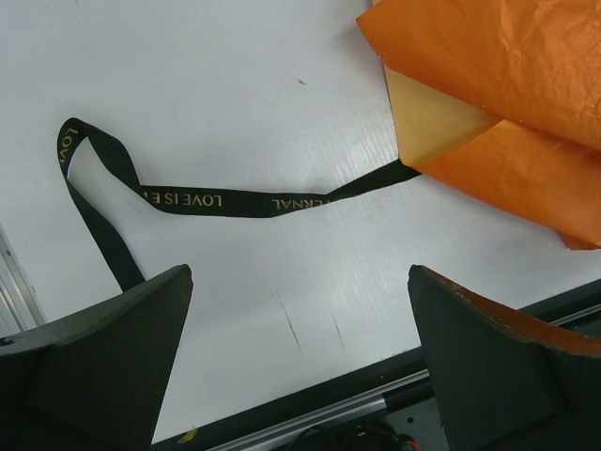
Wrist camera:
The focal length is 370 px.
<question>how much distance between gripper fingers and the black ribbon at column 170, row 199
Give it in centimetres.</question>
<answer>20.8 centimetres</answer>
